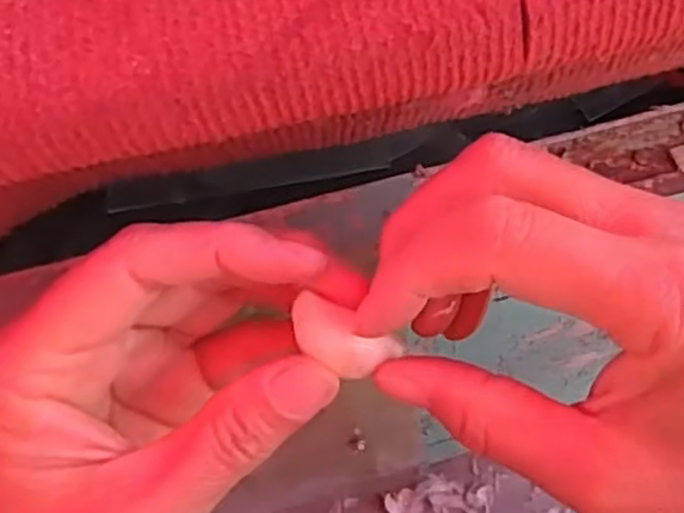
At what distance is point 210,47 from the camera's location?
183 millimetres

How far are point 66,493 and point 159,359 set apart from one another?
0.043 meters

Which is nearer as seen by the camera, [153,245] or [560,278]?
[560,278]

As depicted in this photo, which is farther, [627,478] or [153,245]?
[153,245]

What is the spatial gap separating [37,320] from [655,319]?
149 mm

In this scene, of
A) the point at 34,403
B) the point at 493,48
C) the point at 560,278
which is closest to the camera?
the point at 560,278

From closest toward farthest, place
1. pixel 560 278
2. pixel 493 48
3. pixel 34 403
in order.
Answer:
pixel 560 278 < pixel 493 48 < pixel 34 403

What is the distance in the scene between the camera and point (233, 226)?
0.200 m

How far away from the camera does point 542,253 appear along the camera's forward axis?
15.8 centimetres

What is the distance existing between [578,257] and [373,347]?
67mm

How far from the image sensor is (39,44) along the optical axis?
186 mm

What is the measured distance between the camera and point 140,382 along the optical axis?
23.8cm

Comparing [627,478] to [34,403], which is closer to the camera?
[627,478]

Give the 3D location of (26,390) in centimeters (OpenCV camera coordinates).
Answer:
(-7.4, 3.1, 20.6)

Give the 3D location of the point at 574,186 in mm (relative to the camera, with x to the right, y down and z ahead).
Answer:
(58, -17, 178)

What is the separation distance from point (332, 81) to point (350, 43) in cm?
1.1

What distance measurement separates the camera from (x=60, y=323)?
0.205 m

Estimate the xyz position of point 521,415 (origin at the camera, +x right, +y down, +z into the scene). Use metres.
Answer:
(0.045, 0.039, 0.188)

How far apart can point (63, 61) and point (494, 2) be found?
0.339 feet

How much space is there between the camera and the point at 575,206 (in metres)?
0.177

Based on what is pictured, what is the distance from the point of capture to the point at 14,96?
185mm

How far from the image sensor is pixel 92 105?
0.607 feet

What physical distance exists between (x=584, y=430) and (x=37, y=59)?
0.156 meters
